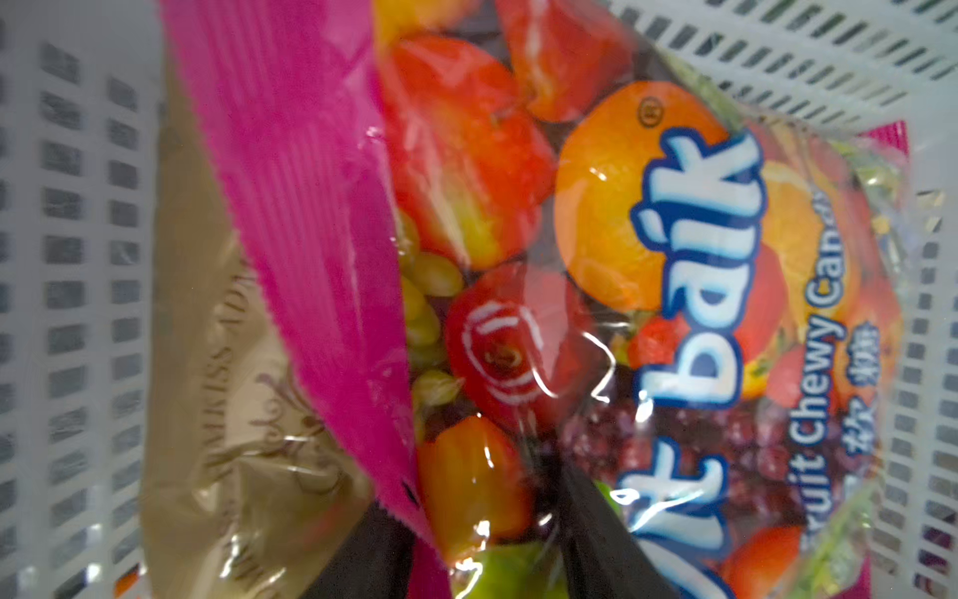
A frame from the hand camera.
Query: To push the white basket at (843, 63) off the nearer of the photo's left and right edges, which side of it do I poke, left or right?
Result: Left.
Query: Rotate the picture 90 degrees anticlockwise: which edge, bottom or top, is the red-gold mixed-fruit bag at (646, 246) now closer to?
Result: Top.
